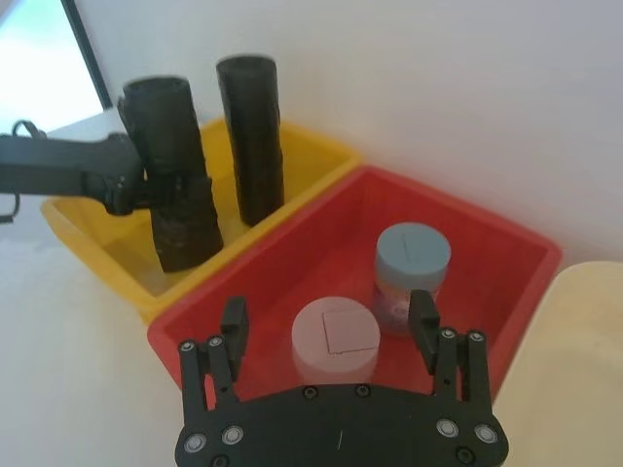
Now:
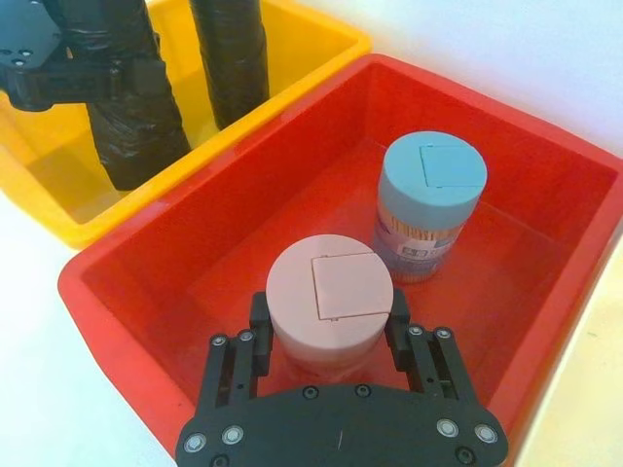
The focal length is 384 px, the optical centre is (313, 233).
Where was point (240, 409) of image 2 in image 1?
on the gripper
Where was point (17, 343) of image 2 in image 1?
[85, 399]
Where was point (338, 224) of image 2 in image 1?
[343, 295]
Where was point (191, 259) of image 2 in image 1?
hidden
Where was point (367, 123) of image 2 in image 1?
[362, 215]
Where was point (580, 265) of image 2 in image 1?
[521, 315]
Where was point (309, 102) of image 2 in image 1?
[318, 203]
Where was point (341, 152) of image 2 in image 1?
[342, 238]
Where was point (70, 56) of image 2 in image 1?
[145, 177]
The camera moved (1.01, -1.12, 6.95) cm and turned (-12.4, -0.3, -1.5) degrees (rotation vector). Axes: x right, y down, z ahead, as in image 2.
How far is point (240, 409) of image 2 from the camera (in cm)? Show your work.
In image 1: it moves with the camera, so can't triangulate
Estimated depth ≈ 10.9 cm
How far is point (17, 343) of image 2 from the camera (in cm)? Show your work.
In image 1: (85, 399)
Lens distortion: small
Without the rotation = (85, 399) rotated by (12.4, 0.3, 1.5) degrees = (99, 302)
Parallax in x = 99 - 17 = 82 px
Pixels from centre = 99 - 313 = -214 px
Depth = (focal length * move right - pixels from centre * move ahead) / parallax = (384 * 1.01 - (-214) * 6.95) / 82 = (387.84 - (-1487.3)) / 82 = 1875.14 / 82 = 22.9 cm
